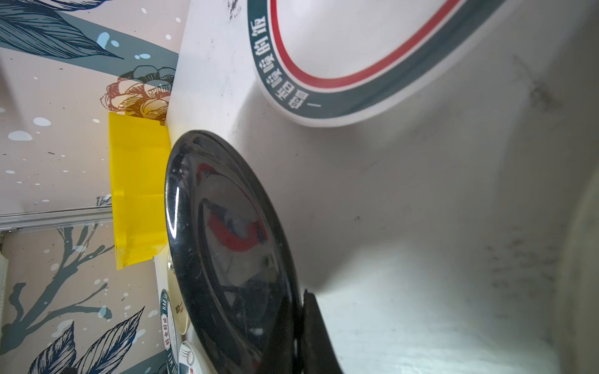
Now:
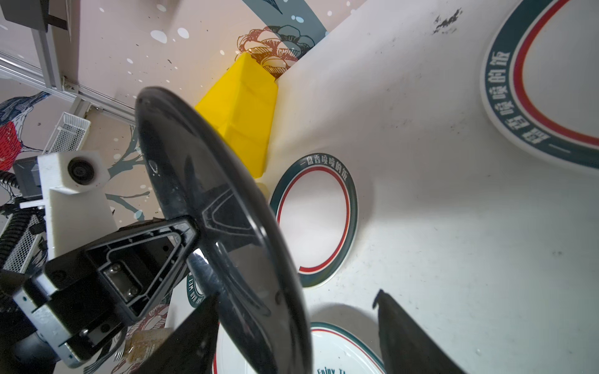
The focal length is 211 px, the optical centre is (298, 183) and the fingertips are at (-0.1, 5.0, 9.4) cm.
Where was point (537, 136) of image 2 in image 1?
[299, 98]
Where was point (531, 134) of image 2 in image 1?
[295, 99]
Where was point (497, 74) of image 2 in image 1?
[262, 44]
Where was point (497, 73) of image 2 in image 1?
[261, 43]
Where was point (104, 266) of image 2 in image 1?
out of view
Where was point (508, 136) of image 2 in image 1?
[281, 111]
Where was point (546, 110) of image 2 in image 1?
[303, 65]
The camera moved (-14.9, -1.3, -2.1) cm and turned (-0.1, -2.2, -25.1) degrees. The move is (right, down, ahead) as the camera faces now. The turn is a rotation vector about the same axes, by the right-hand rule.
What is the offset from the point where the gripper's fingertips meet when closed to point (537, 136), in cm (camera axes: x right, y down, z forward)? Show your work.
Match in image 1: (299, 98)
Lens distortion: small
Corrected for the turn = (299, 98) rotated by (0.1, 2.2, 25.1) degrees = (343, 107)
Disparity in x = 343 - 537 = -194 px
Pixels from centre = 343 - 298 = 45 px
Depth = (focal length * move right - pixels from centre * move ahead) / disparity = (211 * (-14.9) - 45 * (-2.1)) / (-194) = (-3143.9 - (-94.5)) / (-194) = -3049.4 / (-194) = 15.7 cm
Right of the camera ~ 17.9 cm
Down from the camera ~ -3.4 cm
From the fingertips = (right, down, depth) - fingertips = (17.9, -3.4, 15.7) - (-0.1, 5.0, 9.4) = (18.0, -8.4, 6.3) cm
Would the fingertips close on that exact spot? no
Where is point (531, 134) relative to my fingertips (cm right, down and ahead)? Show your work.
Match in image 1: (295, 99)
Lens distortion: small
Corrected for the turn = (295, 99) rotated by (0.1, 2.2, 25.1) degrees = (339, 107)
Disparity in x = 339 - 531 = -192 px
Pixels from centre = 339 - 298 = 41 px
Depth = (focal length * move right - pixels from centre * move ahead) / disparity = (211 * (-14.9) - 41 * (-2.1)) / (-192) = (-3143.9 - (-86.1)) / (-192) = -3057.8 / (-192) = 15.9 cm
Right of the camera ~ 17.7 cm
Down from the camera ~ -3.5 cm
From the fingertips = (right, down, depth) - fingertips = (17.7, -3.5, 15.9) - (-0.1, 5.0, 9.4) = (17.8, -8.5, 6.5) cm
Would the fingertips close on that exact spot? no
